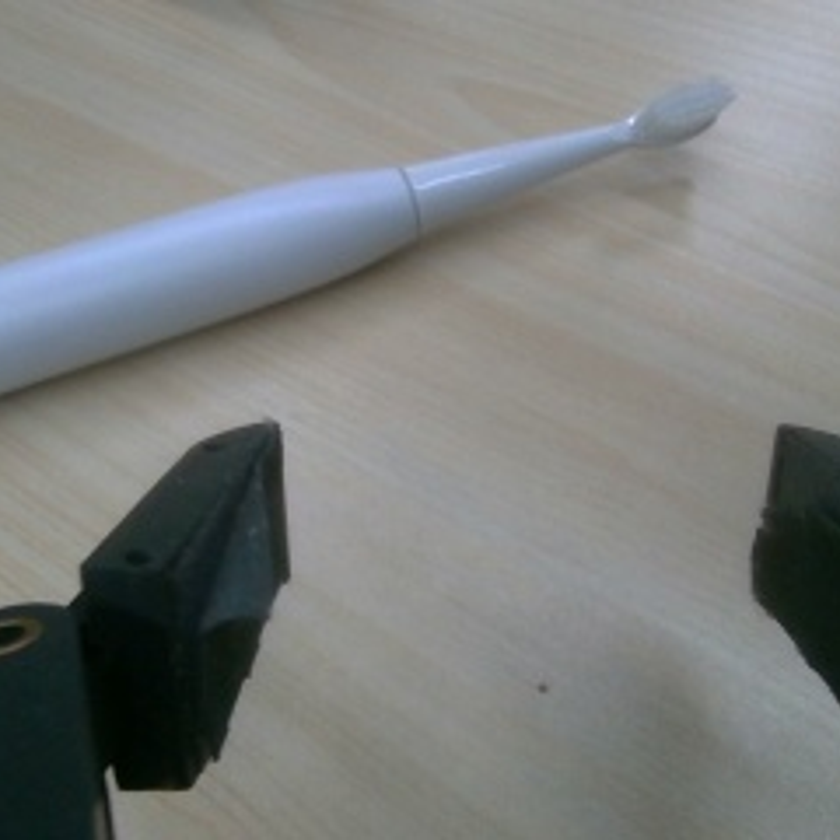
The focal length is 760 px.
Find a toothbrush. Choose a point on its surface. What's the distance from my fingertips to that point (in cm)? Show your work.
Where the fingertips would meet: at (514, 464), depth ≈ 11.2 cm
Toothbrush: at (117, 292), depth ≈ 16.1 cm
Ahead = object depth - fingertip depth = 16.1 - 11.2 = 4.9 cm
Right of the fingertips ≈ -8.0 cm
Down from the fingertips ≈ -3.4 cm
Distance = √(ahead² + right² + down²) = √(4.9² + (-8.0)² + (-3.4)²) = 10.0 cm
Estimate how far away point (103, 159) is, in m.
0.210
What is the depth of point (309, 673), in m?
0.138
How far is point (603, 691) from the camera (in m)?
0.134
